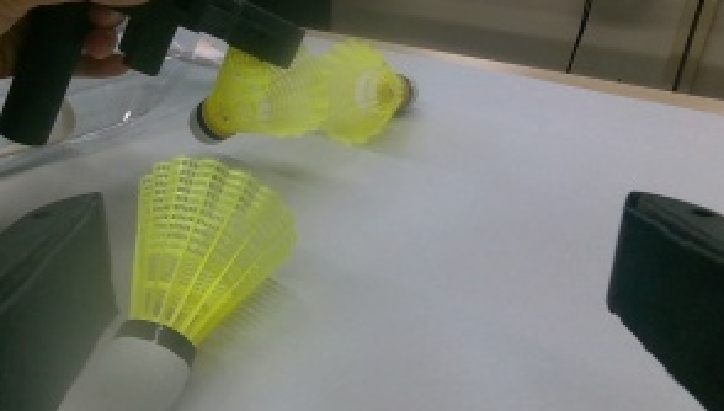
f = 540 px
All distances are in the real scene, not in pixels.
est. distance the point at [621, 200] to the point at [533, 183]: 4.3 cm
the point at [131, 385] depth estimate: 15.3 cm
the point at [1, 313] distance to camera: 5.8 cm
more distant: the point at [378, 345] or the point at [533, 183]: The point at [533, 183]
nearer item, the point at [621, 200] vs the point at [501, 254]: The point at [501, 254]
sensor-to-point at [437, 163] distance: 32.0 cm
distance between the point at [437, 163] and the point at [131, 385]: 21.4 cm
